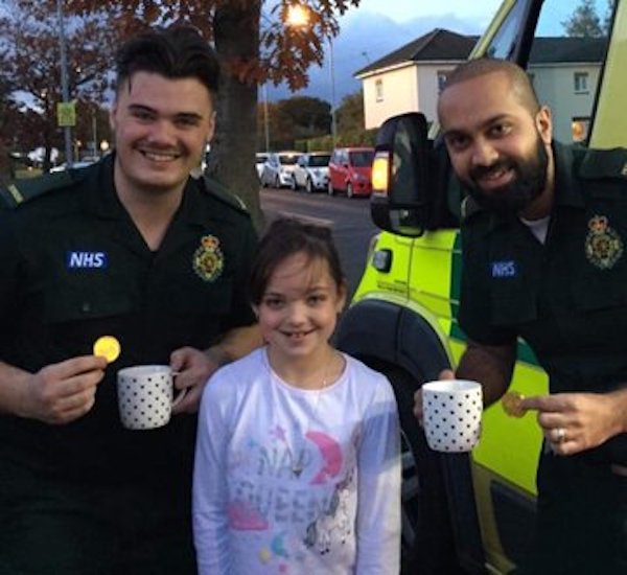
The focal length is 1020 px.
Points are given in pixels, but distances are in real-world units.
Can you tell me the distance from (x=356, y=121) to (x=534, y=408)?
64312mm

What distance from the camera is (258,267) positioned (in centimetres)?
248

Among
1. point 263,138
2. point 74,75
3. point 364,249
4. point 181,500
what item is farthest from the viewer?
point 263,138

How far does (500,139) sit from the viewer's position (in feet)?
7.82

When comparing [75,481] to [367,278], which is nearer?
[75,481]

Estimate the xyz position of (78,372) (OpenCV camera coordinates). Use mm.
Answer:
(-519, 188, 2244)

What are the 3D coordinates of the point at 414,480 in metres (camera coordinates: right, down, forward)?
(0.39, 0.75, 3.94)

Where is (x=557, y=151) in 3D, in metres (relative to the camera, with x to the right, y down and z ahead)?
(0.60, -0.34, 2.50)

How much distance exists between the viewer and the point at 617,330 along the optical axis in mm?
2354

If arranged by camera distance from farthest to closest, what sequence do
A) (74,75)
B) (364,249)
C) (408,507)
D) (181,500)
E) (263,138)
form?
(263,138)
(74,75)
(364,249)
(408,507)
(181,500)

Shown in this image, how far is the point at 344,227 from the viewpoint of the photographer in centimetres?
2195

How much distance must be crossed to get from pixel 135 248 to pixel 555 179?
1.06 metres

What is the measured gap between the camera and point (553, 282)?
242 centimetres

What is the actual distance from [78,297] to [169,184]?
0.36 meters

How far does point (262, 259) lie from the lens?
2.48 m

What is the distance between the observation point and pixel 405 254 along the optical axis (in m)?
3.93

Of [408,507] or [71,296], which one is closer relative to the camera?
[71,296]

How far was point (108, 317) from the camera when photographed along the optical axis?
8.42ft

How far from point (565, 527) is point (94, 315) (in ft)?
4.20

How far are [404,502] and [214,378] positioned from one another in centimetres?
177

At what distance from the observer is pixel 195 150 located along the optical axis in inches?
102

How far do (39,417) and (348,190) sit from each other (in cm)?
3131

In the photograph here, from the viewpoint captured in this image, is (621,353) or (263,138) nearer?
(621,353)
